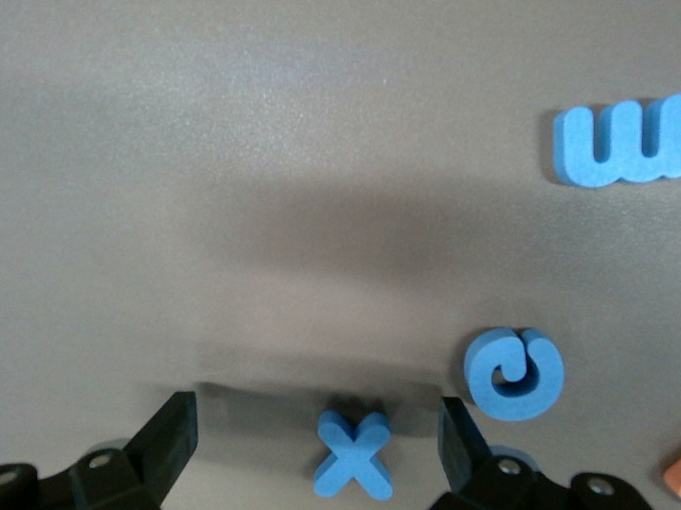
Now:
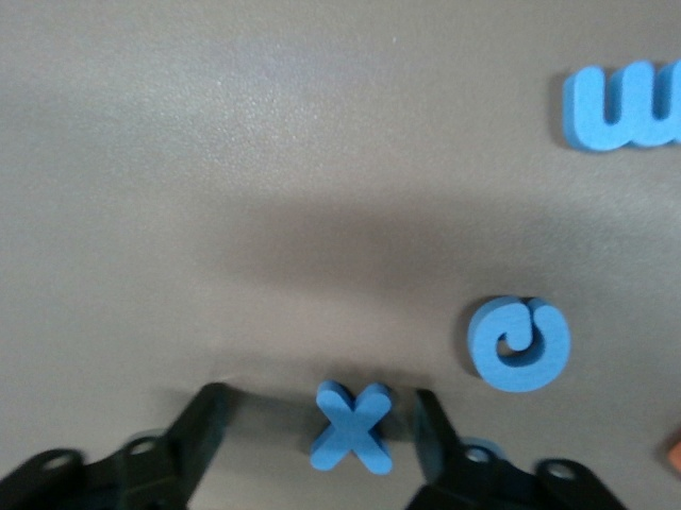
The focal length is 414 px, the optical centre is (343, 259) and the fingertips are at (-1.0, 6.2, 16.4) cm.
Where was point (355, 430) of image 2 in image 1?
[357, 459]
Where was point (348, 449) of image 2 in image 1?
[350, 477]
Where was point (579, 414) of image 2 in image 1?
[575, 439]
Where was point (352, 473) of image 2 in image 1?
[354, 499]
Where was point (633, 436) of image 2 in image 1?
[629, 458]
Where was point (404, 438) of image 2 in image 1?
[404, 465]
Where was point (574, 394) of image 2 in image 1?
[569, 420]
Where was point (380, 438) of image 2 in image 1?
[381, 465]
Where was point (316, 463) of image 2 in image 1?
[319, 490]
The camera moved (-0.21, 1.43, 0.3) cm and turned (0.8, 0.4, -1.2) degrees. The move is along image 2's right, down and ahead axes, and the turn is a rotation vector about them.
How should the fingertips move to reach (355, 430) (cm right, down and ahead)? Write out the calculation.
Same point in image 1: (357, 459)
Lens distortion: small
Corrected for the turn = (357, 459) rotated by (-0.8, -0.4, 1.2) degrees = (350, 466)
Parallax in y = 466 − 430 = 36 px
Pixels from centre = 466 − 259 = 207 px
Depth = (focal length × move down − pixels from centre × move ahead) ÷ parallax = (414 × 1.43 − 207 × 0.3) ÷ 36 = (592.02 − 62.1) ÷ 36 = 529.92 ÷ 36 = 14.7 cm
Right of the camera = (x − centre x) × depth ÷ focal length = (355 − 343) × 14.7 ÷ 414 = 0.4 cm
Down from the camera = (y − centre y) × depth ÷ focal length = (430 − 259) × 14.7 ÷ 414 = 6.1 cm
From the fingertips = (right, down, depth) − fingertips = (0.4, 6.1, 14.7) − (-1.0, 6.2, 16.4) = (1.4, -0.1, -1.7) cm
Between the fingers? yes
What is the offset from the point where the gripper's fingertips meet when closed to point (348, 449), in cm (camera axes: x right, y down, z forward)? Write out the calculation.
Same point in image 1: (350, 477)
Lens distortion: small
Corrected for the turn = (350, 477) rotated by (-0.8, -0.4, 1.2) degrees = (342, 484)
Parallax in y = 484 − 449 = 35 px
Pixels from centre = 484 − 259 = 225 px
Depth = (focal length × move down − pixels from centre × move ahead) ÷ parallax = (414 × 1.43 − 225 × 0.3) ÷ 35 = (592.02 − 67.5) ÷ 35 = 524.52 ÷ 35 = 15.0 cm
Right of the camera = (x − centre x) × depth ÷ focal length = (348 − 343) × 15.0 ÷ 414 = 0.2 cm
Down from the camera = (y − centre y) × depth ÷ focal length = (449 − 259) × 15.0 ÷ 414 = 6.9 cm
From the fingertips = (right, down, depth) − fingertips = (0.2, 6.9, 15.0) − (-1.0, 6.2, 16.4) = (1.2, 0.7, -1.4) cm
Between the fingers? yes
